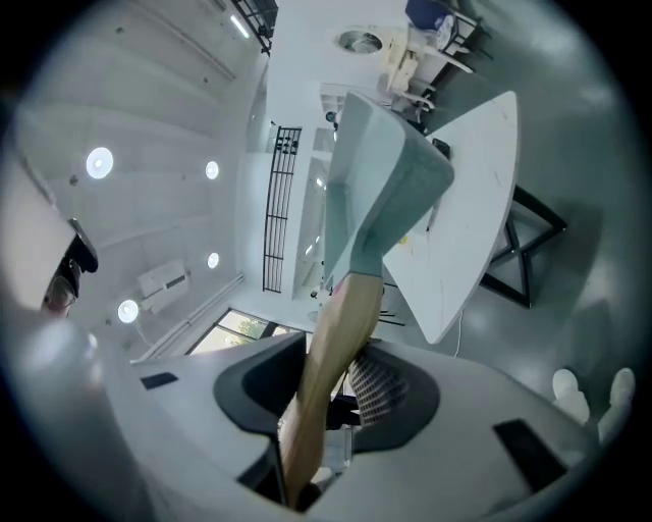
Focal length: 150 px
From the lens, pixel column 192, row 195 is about twelve feet away.
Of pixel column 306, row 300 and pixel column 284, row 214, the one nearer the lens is pixel column 284, row 214.
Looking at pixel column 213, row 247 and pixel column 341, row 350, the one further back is pixel column 213, row 247.
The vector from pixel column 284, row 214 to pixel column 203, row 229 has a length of nine feet.
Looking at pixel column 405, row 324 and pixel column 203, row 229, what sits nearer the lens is pixel column 405, row 324.
